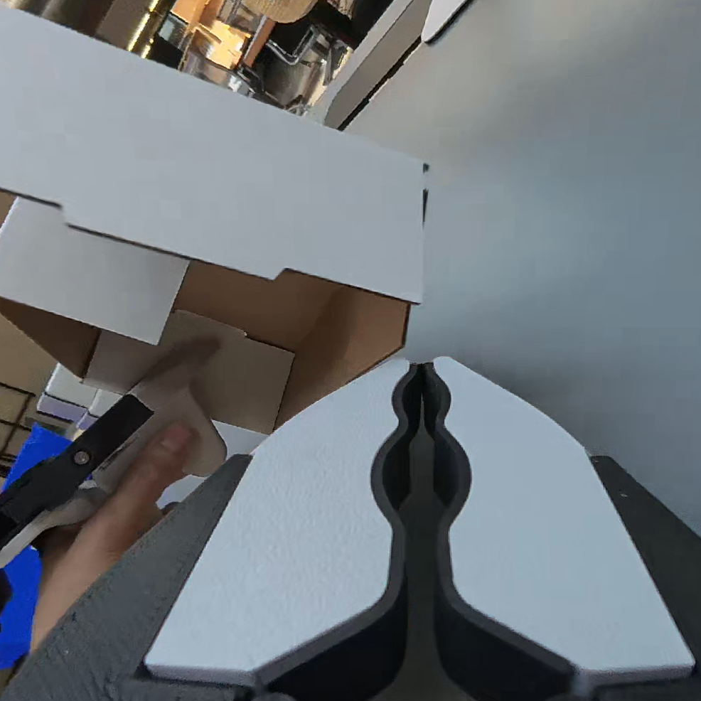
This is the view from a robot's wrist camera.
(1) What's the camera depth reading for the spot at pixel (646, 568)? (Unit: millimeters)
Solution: approximately 69 mm
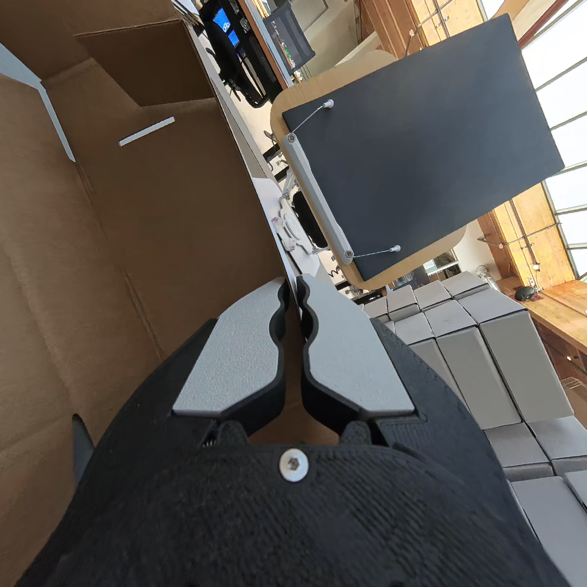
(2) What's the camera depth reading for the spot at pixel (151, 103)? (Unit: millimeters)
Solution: approximately 160 mm
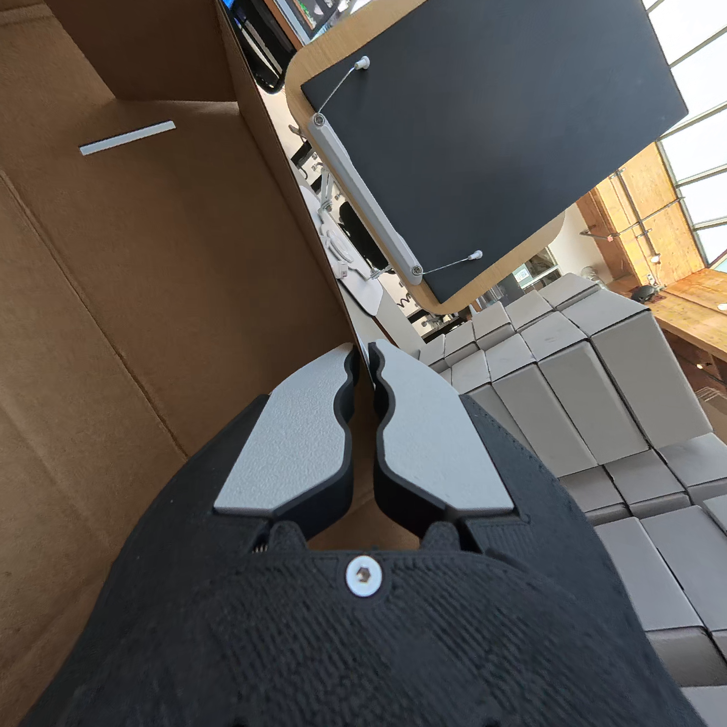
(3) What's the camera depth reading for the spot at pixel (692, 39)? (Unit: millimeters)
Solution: approximately 4008 mm
